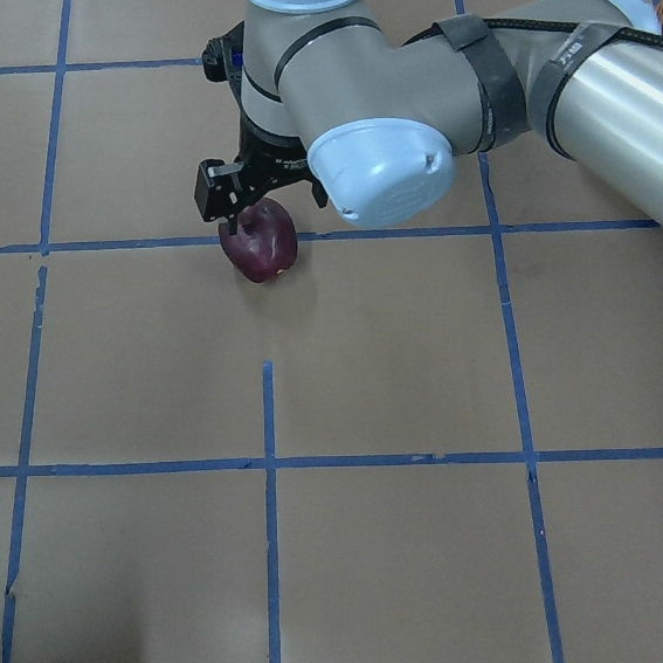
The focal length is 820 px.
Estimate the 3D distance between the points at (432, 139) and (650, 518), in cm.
49.5
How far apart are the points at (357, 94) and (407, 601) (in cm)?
48.4
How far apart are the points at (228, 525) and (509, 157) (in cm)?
49.6
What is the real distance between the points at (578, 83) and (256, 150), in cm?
26.3
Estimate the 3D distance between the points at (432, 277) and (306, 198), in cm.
16.1
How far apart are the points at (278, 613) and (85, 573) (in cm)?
18.0
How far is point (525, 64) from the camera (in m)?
0.473
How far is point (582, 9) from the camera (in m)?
0.479
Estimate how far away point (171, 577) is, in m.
0.746
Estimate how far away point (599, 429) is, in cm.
77.8
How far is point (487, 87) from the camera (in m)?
0.472
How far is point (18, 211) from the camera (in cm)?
91.3
